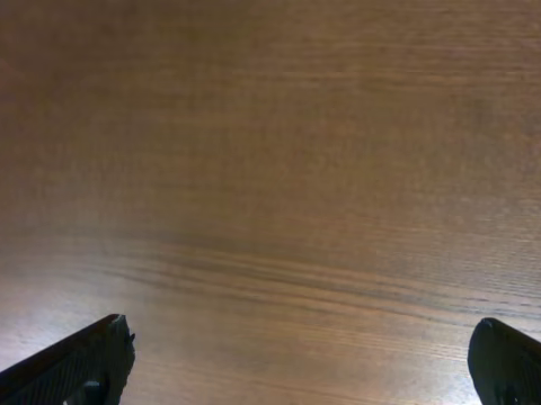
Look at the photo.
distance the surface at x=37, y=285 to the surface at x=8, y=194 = 8.7 centimetres
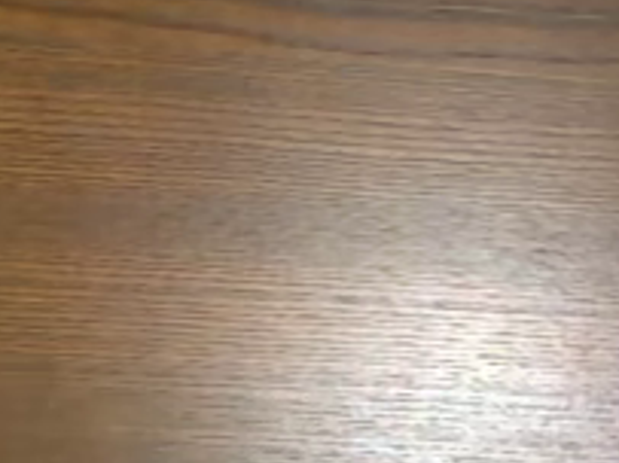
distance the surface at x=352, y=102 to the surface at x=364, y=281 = 5.4 centimetres
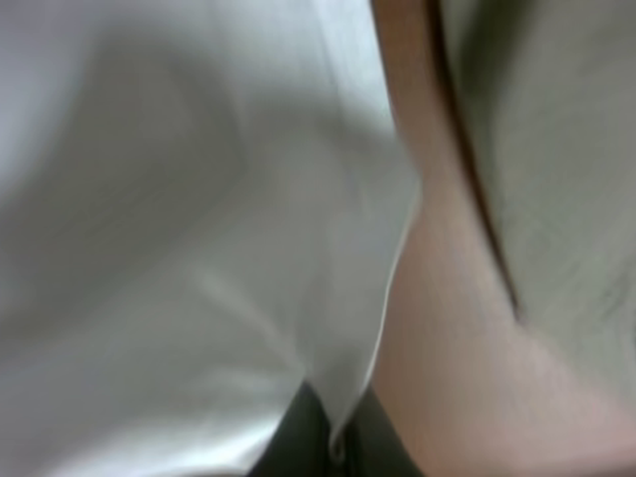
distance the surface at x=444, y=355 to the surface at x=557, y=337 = 5.6 centimetres
